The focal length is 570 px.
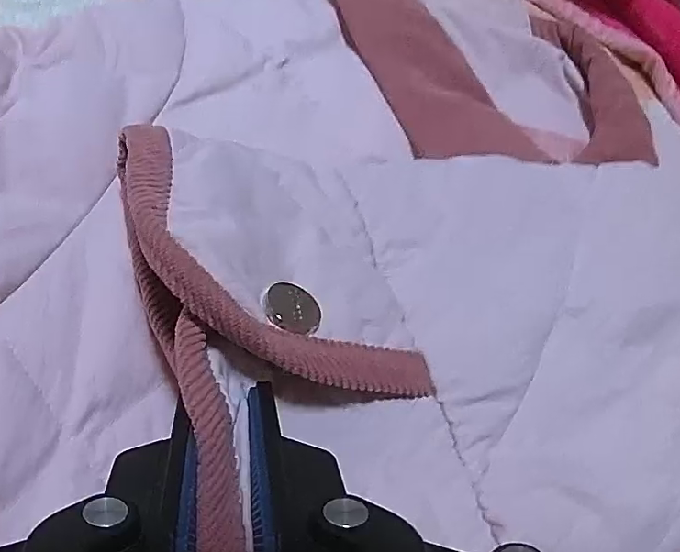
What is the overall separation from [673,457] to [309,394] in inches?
5.10

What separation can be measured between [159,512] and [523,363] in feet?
0.386

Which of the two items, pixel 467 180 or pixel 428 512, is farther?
pixel 467 180

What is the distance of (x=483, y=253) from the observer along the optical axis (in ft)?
0.599

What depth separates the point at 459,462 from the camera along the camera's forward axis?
138 millimetres

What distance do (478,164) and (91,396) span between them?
161mm

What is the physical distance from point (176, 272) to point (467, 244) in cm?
10.0

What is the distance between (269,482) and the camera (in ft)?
0.284

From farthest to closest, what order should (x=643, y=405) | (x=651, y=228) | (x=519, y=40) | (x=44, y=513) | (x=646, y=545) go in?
(x=519, y=40) → (x=651, y=228) → (x=643, y=405) → (x=646, y=545) → (x=44, y=513)

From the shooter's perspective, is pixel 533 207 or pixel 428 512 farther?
pixel 533 207

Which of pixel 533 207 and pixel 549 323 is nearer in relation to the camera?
pixel 549 323

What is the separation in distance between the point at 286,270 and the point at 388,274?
1.39 inches

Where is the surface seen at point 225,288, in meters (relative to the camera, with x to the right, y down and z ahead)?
(-0.026, 0.003, 0.128)

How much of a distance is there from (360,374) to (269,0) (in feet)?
0.679

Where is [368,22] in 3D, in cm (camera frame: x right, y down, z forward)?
(1.8, -12.3, 25.9)

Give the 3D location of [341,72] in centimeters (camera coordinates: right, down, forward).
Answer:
(0.3, -9.2, 24.6)

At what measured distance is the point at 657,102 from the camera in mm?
484

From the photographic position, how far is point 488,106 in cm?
26.4

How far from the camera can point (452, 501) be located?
13.1 cm

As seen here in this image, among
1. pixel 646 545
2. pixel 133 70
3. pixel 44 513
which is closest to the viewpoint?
pixel 44 513

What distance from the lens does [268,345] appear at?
12.4 centimetres

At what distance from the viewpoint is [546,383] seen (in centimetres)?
15.9

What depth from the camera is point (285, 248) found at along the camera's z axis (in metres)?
0.149
